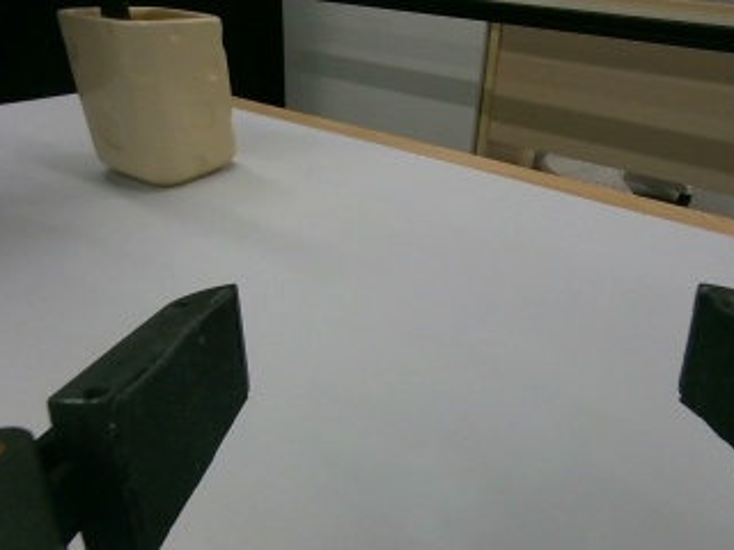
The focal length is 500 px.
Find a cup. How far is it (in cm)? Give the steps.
Pixel: (154, 92)
Opposite edges: (81, 102), (229, 81)
Size in pixels = √((229 - 81)² + (102 - 81)²) = 149 px
Physical size ≈ 10.1 cm
Depth = focal length · physical size / size in pixels = 500 · 10.1 / 149 = 33.9 cm
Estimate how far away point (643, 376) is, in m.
0.22
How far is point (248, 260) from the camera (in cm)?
28.6
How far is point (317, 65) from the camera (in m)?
1.67
